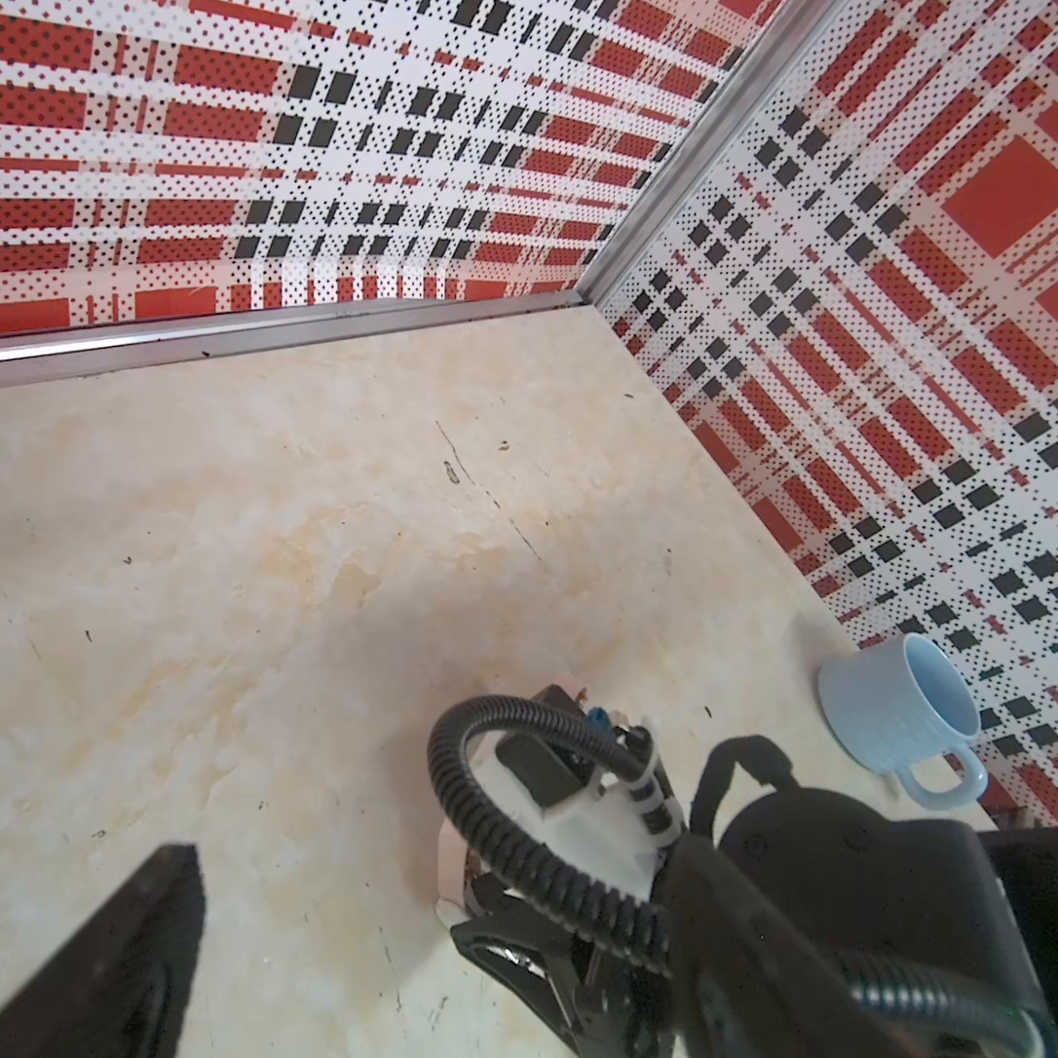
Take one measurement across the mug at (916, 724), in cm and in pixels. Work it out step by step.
Actual size ≈ 11.5 cm
Opposite edges: (849, 752), (974, 702)
Apparent size = √((974 − 849)² + (752 − 702)²) = 135 px
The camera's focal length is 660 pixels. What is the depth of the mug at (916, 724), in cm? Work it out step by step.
Distance from the camera = focal length × actual size / apparent size = 660 × 11.5 / 135 = 56.2 cm
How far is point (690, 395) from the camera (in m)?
0.851
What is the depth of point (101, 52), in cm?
35.5
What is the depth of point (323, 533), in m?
0.468
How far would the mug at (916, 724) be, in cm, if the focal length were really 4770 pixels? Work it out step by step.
Distance from the camera = focal length × actual size / apparent size = 4770 × 11.5 / 135 = 406.3 cm
